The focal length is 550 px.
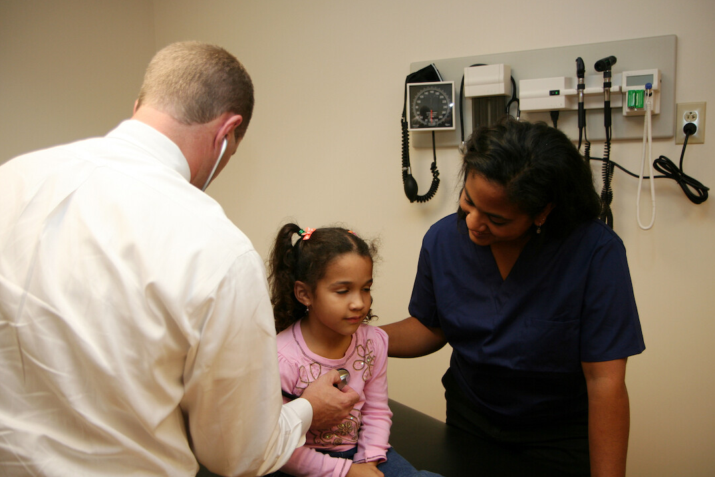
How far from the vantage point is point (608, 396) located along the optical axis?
1121mm

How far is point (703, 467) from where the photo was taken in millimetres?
1717

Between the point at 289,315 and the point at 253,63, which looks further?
the point at 253,63

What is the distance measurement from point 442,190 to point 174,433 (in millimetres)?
1424

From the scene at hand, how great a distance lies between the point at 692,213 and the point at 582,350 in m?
0.78

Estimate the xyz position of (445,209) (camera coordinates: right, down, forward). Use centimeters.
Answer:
(33, -11, 204)

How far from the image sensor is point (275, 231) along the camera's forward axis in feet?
8.20

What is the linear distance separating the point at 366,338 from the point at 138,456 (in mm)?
638

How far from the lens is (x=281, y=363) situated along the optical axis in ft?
3.97

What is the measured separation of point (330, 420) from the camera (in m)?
1.10

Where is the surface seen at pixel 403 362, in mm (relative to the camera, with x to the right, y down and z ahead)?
(184, 496, 2210)

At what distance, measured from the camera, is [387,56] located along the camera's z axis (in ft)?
6.85

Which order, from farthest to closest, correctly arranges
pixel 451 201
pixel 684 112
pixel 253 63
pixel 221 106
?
pixel 253 63, pixel 451 201, pixel 684 112, pixel 221 106

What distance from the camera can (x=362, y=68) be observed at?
2.15 metres

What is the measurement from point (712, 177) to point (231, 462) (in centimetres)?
155

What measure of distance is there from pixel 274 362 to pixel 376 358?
502 mm

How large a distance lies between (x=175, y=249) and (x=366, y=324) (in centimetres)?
71

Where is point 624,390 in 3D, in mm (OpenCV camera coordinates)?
(545, 310, 1127)

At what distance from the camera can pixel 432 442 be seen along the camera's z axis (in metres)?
1.42

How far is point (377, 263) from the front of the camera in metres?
2.18

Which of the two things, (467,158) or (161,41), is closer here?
(467,158)

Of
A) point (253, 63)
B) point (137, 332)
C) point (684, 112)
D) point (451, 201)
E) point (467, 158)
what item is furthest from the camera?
point (253, 63)
